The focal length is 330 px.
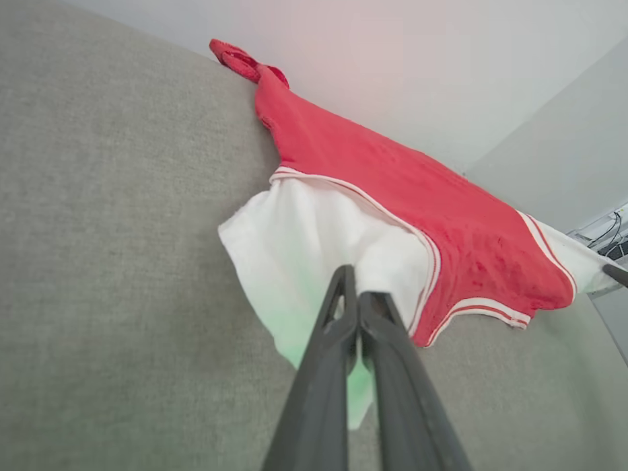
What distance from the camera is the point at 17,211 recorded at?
170 mm

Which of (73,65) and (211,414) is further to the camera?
(73,65)

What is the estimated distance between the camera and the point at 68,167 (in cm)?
19.3

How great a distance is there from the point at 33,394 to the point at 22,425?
0.035ft

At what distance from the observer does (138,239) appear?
18.7cm

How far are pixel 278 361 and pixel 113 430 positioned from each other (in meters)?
0.074

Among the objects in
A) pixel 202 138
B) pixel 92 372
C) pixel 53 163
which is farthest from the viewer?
pixel 202 138

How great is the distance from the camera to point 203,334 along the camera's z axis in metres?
0.175

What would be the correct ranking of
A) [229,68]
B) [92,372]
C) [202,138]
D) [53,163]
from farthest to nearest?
[229,68]
[202,138]
[53,163]
[92,372]

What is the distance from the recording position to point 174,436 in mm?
148

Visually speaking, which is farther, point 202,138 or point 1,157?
point 202,138

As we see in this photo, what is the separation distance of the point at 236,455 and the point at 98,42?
294 millimetres

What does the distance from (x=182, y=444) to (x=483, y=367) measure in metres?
0.223

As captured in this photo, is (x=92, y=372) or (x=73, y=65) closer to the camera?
(x=92, y=372)

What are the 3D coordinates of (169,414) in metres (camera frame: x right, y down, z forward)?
(-0.061, 0.077, 0.152)

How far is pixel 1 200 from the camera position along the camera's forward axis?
0.169 metres

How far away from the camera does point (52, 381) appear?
0.465 ft

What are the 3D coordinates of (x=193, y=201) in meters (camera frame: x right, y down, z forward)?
(-0.073, -0.021, 0.214)

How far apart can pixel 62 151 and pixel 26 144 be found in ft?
0.053

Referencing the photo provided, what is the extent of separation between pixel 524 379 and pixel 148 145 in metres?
0.349

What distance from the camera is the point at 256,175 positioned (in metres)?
0.250

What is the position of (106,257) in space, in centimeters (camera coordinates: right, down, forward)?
(-10.1, 1.1, 17.5)

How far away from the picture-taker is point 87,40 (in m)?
0.258
